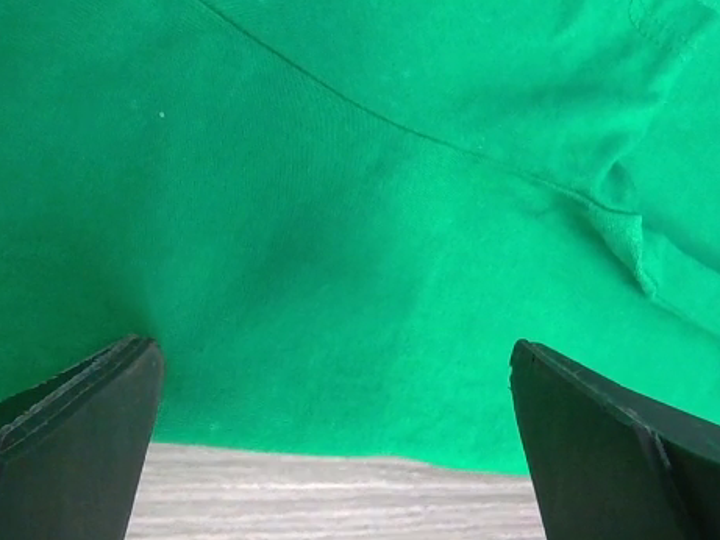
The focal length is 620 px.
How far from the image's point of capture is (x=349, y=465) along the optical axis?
0.645 ft

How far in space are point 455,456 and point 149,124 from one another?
0.154m

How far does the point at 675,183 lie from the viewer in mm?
237

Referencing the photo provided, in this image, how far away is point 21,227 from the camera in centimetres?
12.5

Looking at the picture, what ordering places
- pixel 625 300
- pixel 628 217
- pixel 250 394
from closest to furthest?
pixel 250 394 → pixel 628 217 → pixel 625 300

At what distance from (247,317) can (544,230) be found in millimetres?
106

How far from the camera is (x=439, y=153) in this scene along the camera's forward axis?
17.5 centimetres

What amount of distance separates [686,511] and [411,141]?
117mm

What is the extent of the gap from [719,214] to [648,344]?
6.1cm

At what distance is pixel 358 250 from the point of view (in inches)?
6.75

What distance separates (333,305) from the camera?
0.172m

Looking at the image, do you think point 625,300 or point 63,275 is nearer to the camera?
point 63,275

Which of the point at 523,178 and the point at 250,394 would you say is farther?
the point at 523,178

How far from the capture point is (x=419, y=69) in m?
0.164

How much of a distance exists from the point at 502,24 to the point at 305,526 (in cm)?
16.3

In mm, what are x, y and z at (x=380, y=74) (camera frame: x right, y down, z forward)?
(5, -50, 158)

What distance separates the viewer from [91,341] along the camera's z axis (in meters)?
0.139

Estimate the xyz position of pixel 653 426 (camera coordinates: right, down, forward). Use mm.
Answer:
(44, 23, 91)

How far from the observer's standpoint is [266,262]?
15.8 cm

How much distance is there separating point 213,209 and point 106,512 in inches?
2.72

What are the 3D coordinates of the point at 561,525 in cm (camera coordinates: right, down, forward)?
(3.9, 4.9, 11.8)

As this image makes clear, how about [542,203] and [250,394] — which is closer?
[250,394]

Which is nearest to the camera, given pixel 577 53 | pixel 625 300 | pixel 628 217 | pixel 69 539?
pixel 69 539
